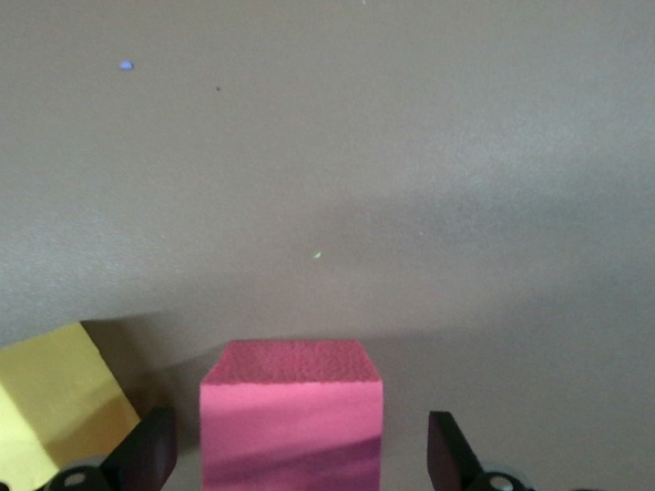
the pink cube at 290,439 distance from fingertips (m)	0.03
